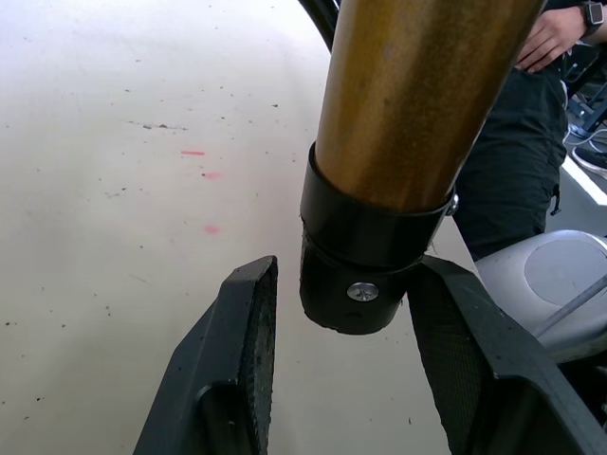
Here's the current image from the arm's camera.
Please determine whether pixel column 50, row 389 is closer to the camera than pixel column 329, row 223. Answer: Nope
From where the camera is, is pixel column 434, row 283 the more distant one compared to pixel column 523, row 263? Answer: Nope
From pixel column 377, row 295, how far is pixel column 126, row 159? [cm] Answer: 14.4 centimetres
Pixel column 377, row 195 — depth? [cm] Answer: 6.8 centimetres
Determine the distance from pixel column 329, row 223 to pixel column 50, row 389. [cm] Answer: 9.7 centimetres
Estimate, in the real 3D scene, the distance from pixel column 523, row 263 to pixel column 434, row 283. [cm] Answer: 28.7 centimetres
